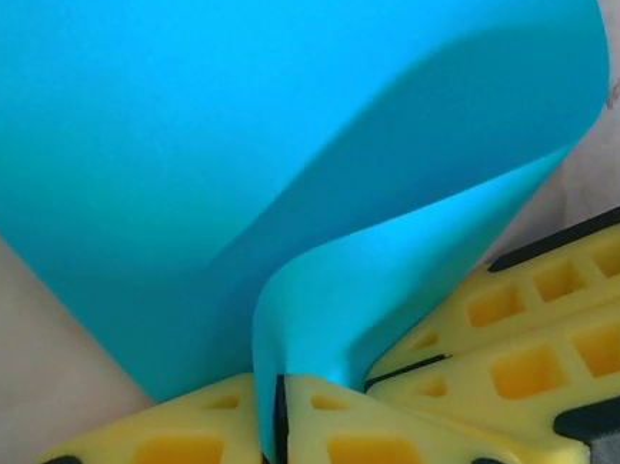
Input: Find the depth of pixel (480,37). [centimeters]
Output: About 9.8 centimetres.
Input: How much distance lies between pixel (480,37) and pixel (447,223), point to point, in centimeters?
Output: About 3.3 centimetres.
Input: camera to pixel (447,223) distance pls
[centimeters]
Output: About 10.5 centimetres.
